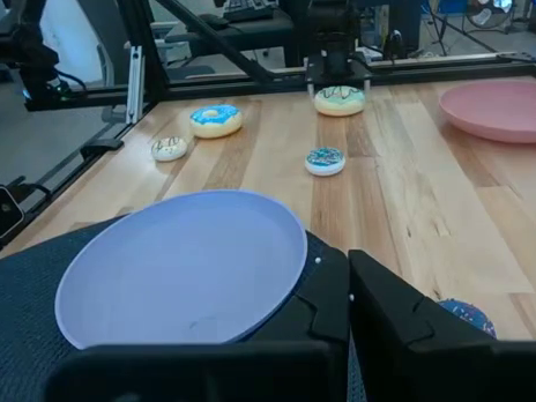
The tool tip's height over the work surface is 153mm.
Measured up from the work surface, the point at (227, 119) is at 24mm.
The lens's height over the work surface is 230mm.
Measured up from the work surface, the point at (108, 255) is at 20mm.
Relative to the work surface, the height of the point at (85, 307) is 21mm.
